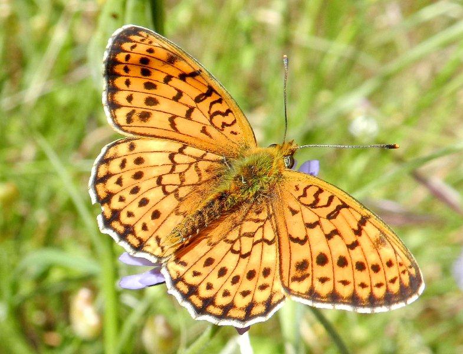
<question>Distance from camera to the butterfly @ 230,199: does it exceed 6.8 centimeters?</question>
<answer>yes</answer>
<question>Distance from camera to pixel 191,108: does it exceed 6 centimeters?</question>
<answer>yes</answer>
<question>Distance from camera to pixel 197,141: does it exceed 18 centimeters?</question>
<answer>no</answer>
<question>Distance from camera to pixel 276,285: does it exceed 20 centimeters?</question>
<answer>no</answer>
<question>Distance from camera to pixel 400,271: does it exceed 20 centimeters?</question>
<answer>no</answer>
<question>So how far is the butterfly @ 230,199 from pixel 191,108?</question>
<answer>It's about 1.2 centimeters.</answer>
